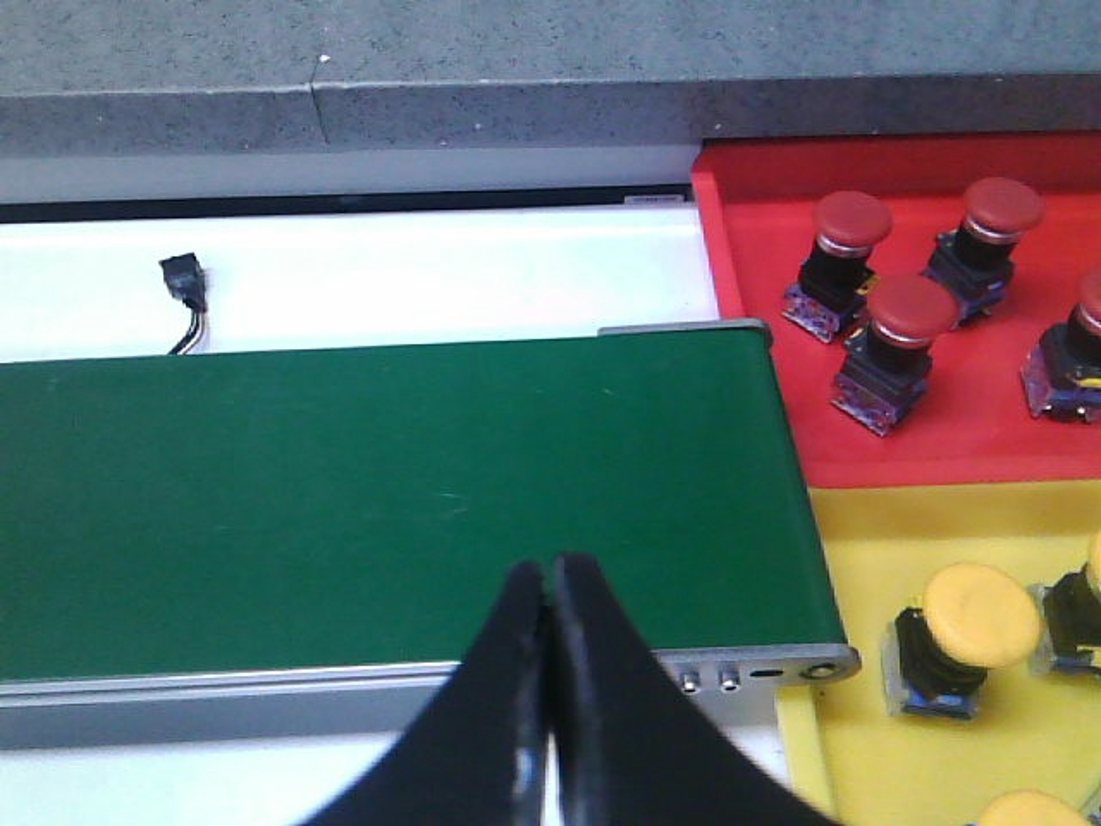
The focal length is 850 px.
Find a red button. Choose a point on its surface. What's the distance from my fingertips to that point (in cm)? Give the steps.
Where the fingertips would meet: at (566, 625), depth ≈ 11.7 cm
Red button: at (912, 308), depth ≈ 37.6 cm
Ahead = object depth - fingertip depth = 37.6 - 11.7 = 25.9 cm
Right of the fingertips ≈ 15.9 cm
Down from the fingertips ≈ -6.9 cm
Distance = sqrt(ahead^2 + right^2 + down^2) = sqrt(25.9^2 + 15.9^2 + (-6.9)^2) = 31.2 cm
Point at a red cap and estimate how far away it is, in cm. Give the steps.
Location: (854, 219)
Edge pixels: (814, 219), (891, 219)
Size in pixels = 891 - 814 = 77 px
Actual size ≈ 3.6 cm
Distance from the camera = focal length * actual size / size in pixels = 850 * 3.6 / 77 = 39.7 cm
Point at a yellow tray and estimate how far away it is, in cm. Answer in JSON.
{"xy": [881, 770], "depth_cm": 33.1}
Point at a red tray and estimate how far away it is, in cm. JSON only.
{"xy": [972, 431], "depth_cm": 42.6}
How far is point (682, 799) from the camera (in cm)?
6.3
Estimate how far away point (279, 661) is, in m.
0.299
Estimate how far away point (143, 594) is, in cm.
31.5
